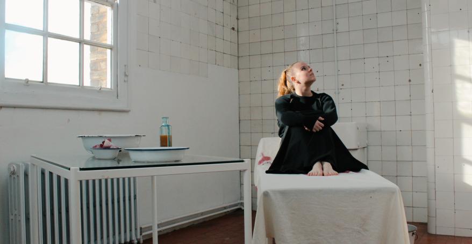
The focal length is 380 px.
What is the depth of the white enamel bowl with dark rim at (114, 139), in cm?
190.9
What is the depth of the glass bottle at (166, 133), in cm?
214.3
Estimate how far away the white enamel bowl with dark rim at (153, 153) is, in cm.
152.8
